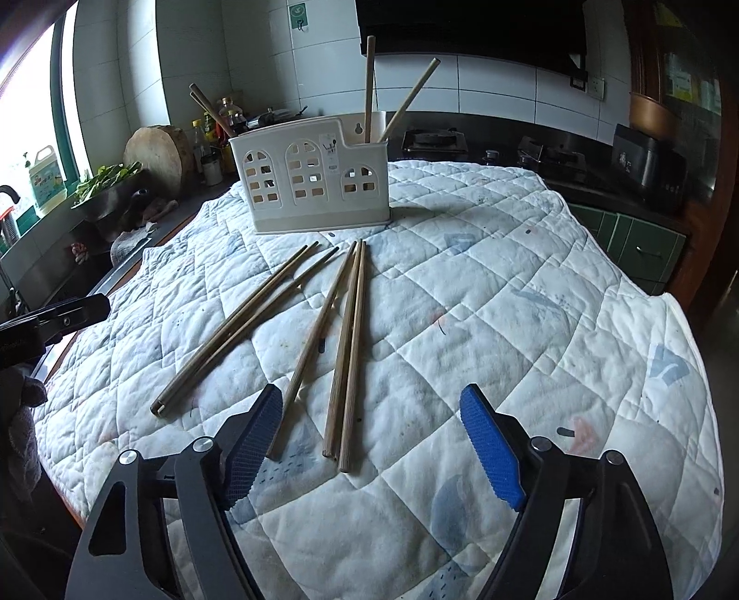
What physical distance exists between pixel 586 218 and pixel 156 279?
963 millimetres

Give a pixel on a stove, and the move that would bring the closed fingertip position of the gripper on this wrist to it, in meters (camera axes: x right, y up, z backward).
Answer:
[435, 138], offset (0.206, 0.581, -0.612)

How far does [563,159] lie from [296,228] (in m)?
0.882

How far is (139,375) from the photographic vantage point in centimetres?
19.8

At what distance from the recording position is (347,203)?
33.0 cm

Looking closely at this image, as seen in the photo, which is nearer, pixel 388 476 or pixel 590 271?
pixel 388 476

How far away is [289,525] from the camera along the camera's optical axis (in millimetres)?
116

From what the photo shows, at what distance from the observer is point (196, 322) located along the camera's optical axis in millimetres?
242

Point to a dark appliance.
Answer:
(646, 161)

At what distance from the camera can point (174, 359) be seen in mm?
211

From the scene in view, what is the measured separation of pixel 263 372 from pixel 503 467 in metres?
0.173

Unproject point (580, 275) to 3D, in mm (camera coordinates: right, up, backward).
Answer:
(233, 43, -247)

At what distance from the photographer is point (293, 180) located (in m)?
0.308

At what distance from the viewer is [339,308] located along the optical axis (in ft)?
0.788

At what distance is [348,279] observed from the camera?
0.266 meters

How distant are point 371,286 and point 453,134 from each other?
0.776m

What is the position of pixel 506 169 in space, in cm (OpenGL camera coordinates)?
(31.1, 32.6, -52.7)

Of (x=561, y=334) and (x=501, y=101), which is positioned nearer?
(x=561, y=334)

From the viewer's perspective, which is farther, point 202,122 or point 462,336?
point 202,122
